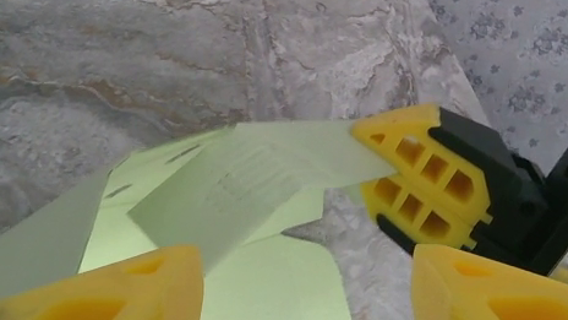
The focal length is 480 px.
The forward distance from the fingertips along the gripper's axis to the paper box located at [256, 186] is 45 mm.
In the left-right direction, the paper box located at [256, 186] is displaced from the claw by 14 mm to the left.
